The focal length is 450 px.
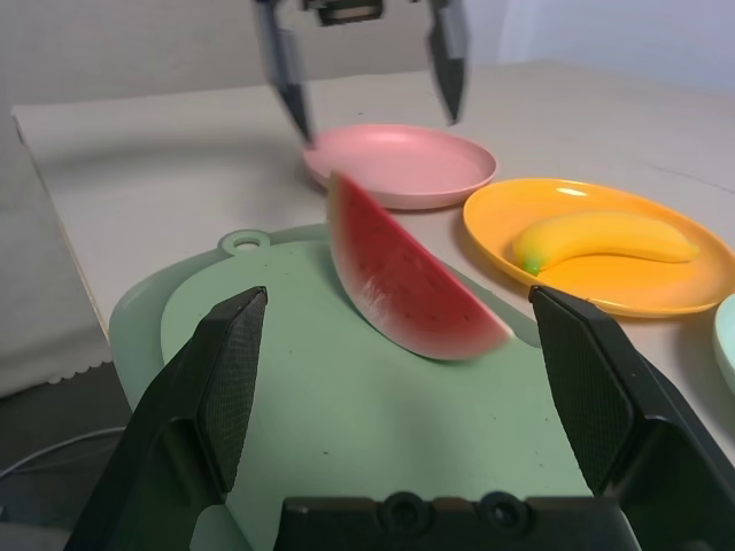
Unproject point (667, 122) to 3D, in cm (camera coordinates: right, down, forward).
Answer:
(46.8, -23.2, 68.3)

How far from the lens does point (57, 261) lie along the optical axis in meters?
0.982

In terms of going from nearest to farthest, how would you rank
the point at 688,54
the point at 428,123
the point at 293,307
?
1. the point at 293,307
2. the point at 428,123
3. the point at 688,54

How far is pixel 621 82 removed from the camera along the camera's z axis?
36.57 inches

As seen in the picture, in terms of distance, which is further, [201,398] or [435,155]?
[435,155]

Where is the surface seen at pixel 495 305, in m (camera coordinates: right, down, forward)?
(0.085, 0.020, 0.285)

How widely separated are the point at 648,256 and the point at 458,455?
0.230 meters

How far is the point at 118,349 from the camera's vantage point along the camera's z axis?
234mm

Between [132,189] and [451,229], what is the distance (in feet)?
0.915

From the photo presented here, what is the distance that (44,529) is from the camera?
0.839 meters

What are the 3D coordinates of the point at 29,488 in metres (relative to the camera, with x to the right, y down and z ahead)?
(-0.665, 0.429, 0.900)

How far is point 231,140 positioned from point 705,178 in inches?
20.90

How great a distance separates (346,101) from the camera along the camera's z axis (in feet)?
2.221

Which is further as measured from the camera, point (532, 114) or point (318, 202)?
point (532, 114)

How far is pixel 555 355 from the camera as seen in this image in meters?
0.112

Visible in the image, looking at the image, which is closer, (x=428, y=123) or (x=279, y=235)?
(x=279, y=235)

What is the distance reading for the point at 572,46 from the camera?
1055 mm

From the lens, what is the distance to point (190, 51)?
0.912 m

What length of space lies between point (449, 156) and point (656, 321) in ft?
0.874

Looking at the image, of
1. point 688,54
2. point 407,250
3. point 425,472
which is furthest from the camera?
point 688,54

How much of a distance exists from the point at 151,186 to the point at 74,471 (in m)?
0.833

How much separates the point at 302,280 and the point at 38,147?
0.365m

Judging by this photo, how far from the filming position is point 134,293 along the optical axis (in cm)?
27.4
